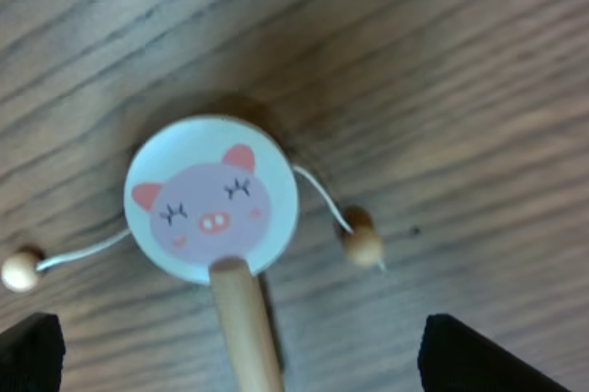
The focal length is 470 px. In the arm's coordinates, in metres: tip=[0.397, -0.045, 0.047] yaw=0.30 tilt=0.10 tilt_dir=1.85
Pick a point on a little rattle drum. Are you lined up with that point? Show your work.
Little rattle drum: pixel (211, 202)
Going straight down, the gripper lands at: (234, 238)
Gap right in the image ≈ -0.007 m
Gap up in the image ≈ 0.011 m
Image right, in the arm's axes = (cos(yaw), sin(yaw)) = (cos(0.30), sin(0.30)) = (0.955, 0.296)
Image up, in the arm's axes = (-sin(yaw), cos(yaw)) = (-0.296, 0.955)
Move = gap right · image right + gap up · image up = -0.007 · (0.955, 0.296) + 0.011 · (-0.296, 0.955) = (-0.010, 0.008) m
Goal = tip + move = (0.397, -0.045) + (-0.010, 0.008) = (0.387, -0.037) m
Distance to move = √((-0.010)² + 0.008²) = 0.013 m
Lined up (within 0.02 m)? 0.013 < 0.02, so yes
